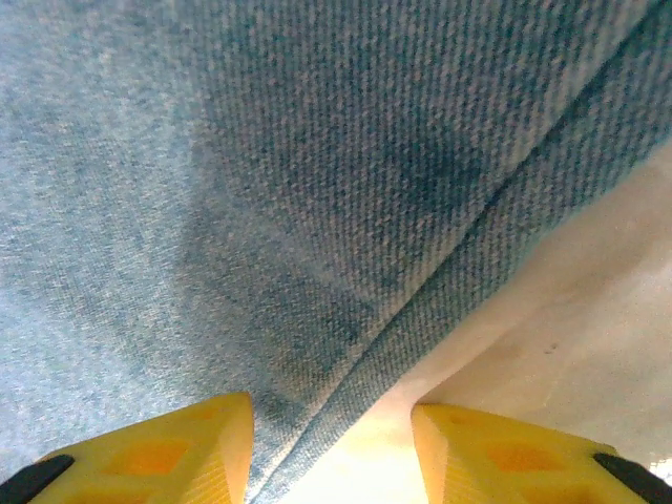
- Which one is less deep in the scene, pixel (104, 308) or pixel (319, 74)? Answer in JSON.
- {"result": "pixel (319, 74)"}
- Which one is less deep in the scene, pixel (39, 286) or pixel (273, 229)? Answer in JSON.
- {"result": "pixel (273, 229)"}
- Which one is less deep in the scene, pixel (495, 315) or pixel (30, 250)? Answer in JSON.
- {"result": "pixel (495, 315)"}
